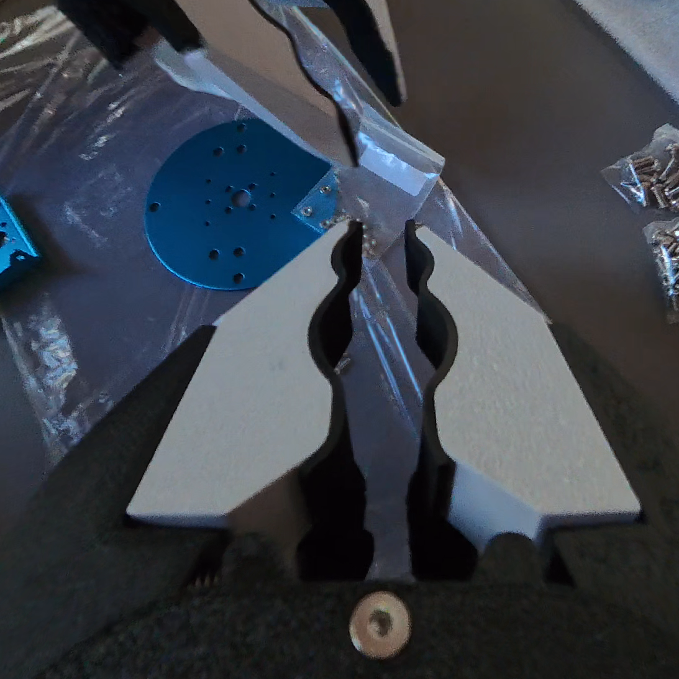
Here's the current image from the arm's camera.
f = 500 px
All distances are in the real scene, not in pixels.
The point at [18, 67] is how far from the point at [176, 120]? About 0.088 meters
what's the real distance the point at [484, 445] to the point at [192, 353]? About 0.052 meters
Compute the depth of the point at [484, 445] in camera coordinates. About 0.073 meters
